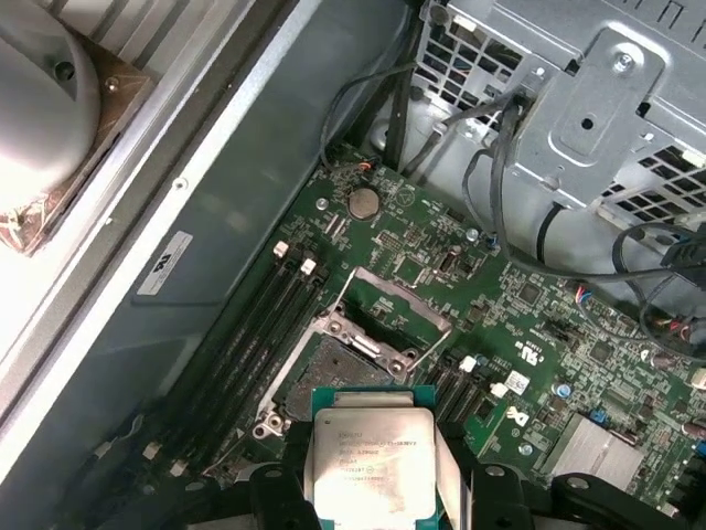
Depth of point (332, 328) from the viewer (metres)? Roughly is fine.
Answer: about 0.28 metres
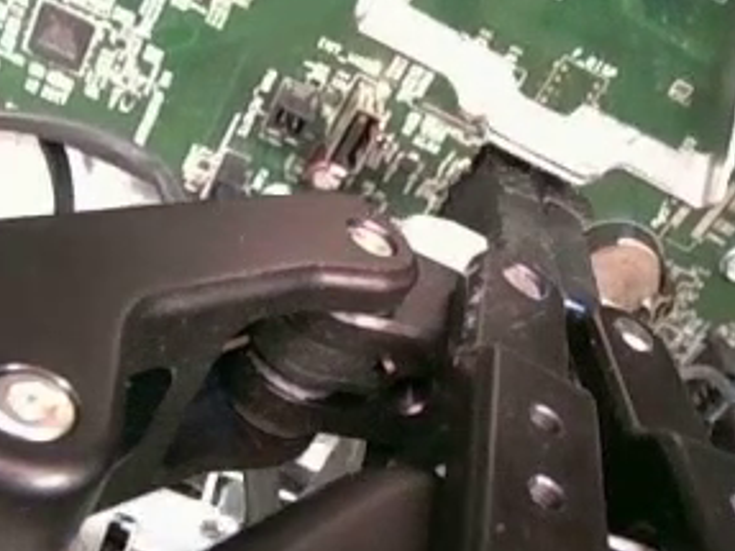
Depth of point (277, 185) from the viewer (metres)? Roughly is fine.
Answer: about 0.22 metres
